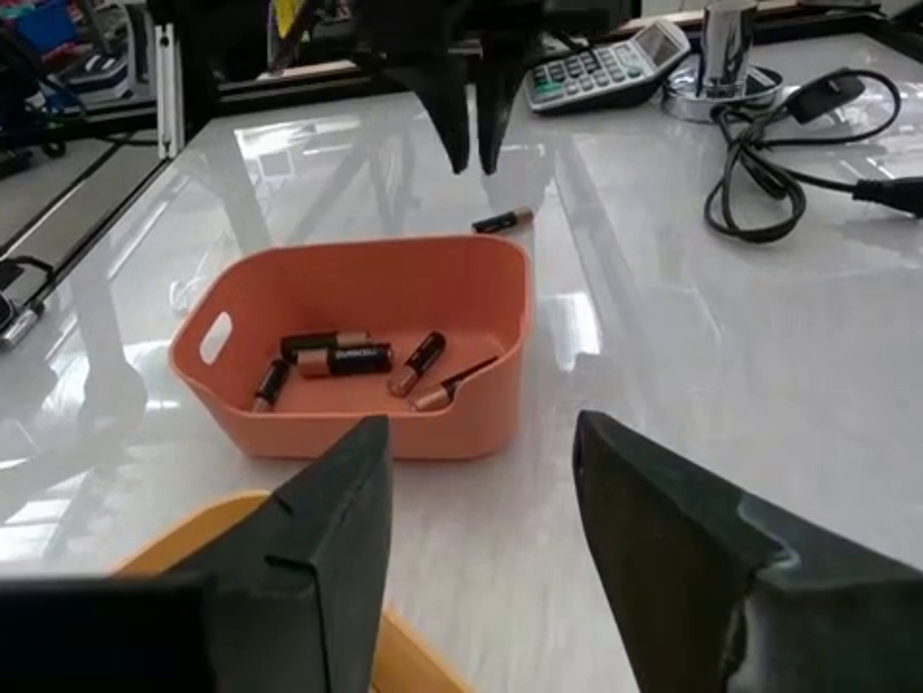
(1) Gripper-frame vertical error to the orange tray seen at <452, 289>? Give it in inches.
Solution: down 1.1 inches
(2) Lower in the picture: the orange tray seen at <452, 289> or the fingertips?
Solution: the fingertips
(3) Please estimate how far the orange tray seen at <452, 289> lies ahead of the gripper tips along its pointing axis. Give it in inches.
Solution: 8.3 inches
